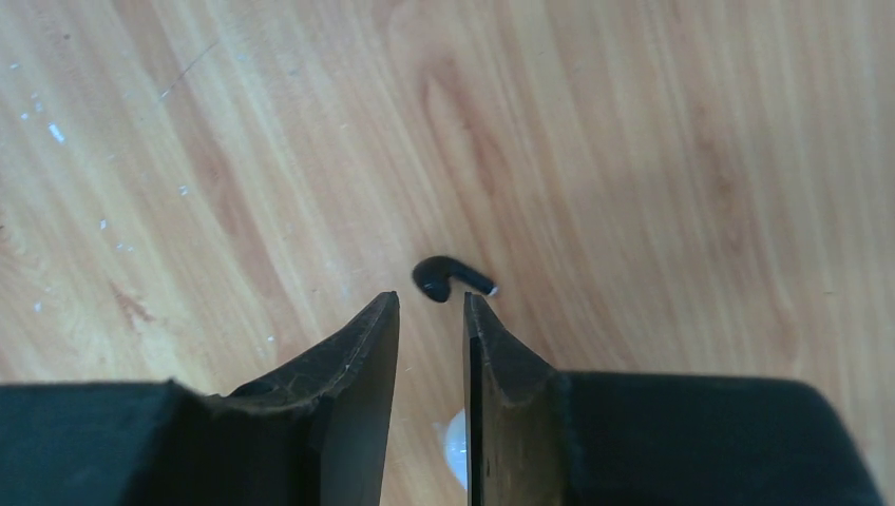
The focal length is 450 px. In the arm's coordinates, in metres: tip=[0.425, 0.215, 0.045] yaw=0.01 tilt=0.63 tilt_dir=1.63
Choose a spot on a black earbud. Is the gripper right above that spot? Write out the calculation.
Black earbud: at (436, 268)
Where the gripper would land: (430, 281)
Gap right in the picture ~ 0.002 m
Gap up in the picture ~ 0.005 m
Picture right, in the arm's axes = (cos(yaw), sin(yaw)) = (cos(0.01), sin(0.01)) = (1.000, 0.010)
Picture up, in the arm's axes = (-sin(yaw), cos(yaw)) = (-0.010, 1.000)
Move = gap right * picture right + gap up * picture up = 0.002 * (1.000, 0.010) + 0.005 * (-0.010, 1.000) = (0.002, 0.005) m
Target = tip + move = (0.425, 0.215) + (0.002, 0.005) = (0.427, 0.220) m
Distance to move = sqrt(0.002**2 + 0.005**2) = 0.005 m
Lined up (within 0.02 m)? 0.005 < 0.02, so yes
